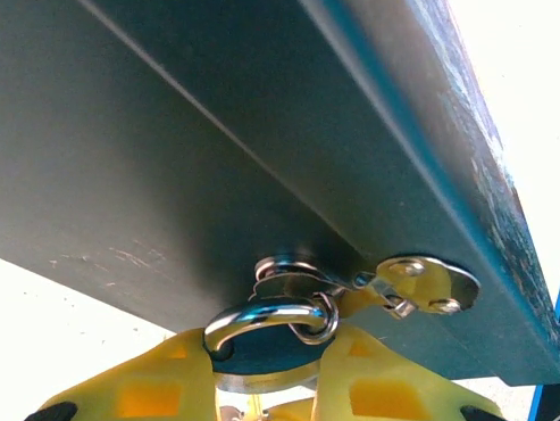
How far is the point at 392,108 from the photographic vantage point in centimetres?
4.6

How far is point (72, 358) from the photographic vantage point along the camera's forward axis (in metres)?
0.154

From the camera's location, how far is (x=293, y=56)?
0.040m

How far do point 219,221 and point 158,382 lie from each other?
27 millimetres

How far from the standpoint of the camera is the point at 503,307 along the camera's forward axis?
83mm

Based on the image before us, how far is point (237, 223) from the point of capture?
70 millimetres

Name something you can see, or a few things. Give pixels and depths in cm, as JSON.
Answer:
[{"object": "metal hasp plate", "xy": [426, 285], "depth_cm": 7.2}]

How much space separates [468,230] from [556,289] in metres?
0.574

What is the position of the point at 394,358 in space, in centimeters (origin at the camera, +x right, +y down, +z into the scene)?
(1.9, 2.5, 7.6)

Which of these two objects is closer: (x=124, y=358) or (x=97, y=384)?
(x=97, y=384)

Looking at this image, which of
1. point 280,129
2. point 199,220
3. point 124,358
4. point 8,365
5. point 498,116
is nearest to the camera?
point 280,129

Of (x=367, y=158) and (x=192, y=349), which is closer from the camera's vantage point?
(x=367, y=158)

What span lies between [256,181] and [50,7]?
0.104 feet

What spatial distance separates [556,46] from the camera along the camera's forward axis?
0.434m

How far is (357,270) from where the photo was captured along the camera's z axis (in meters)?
0.078

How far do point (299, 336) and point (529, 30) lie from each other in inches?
16.33

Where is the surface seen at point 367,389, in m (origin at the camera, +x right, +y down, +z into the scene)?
(0.013, 0.027, 0.069)

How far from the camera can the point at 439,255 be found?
0.066m
